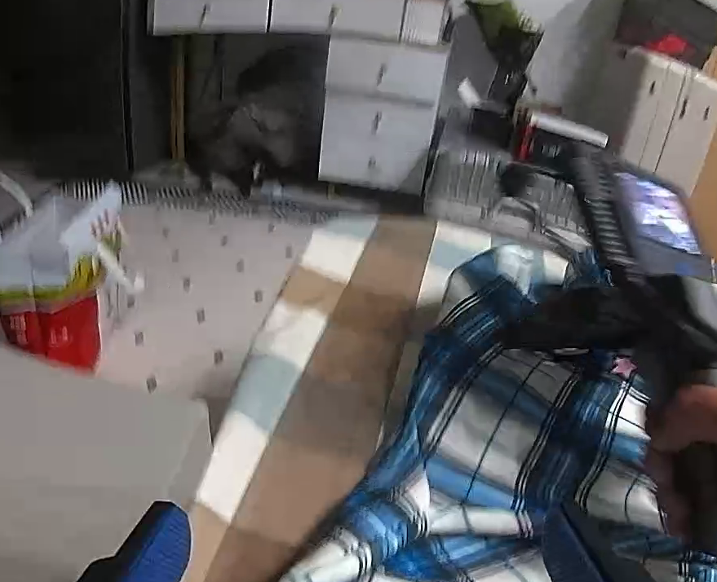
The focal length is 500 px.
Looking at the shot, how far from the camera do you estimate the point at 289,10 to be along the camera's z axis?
1133 mm

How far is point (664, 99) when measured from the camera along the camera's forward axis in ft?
3.435

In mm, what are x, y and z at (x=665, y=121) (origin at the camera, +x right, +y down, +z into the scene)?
(781, -475, 1075)

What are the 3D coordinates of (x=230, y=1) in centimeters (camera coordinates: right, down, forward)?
(-32.6, -77.3, 112.7)

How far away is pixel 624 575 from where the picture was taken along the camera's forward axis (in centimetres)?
7.2

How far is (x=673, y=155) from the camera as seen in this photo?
1.114 meters

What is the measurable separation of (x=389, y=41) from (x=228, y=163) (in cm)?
57.9

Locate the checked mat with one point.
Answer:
[307, 342]

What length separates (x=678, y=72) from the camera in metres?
1.002

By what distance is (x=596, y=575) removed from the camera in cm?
7.5

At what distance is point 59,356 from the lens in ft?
2.209

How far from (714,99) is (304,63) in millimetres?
1082

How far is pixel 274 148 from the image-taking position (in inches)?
53.65
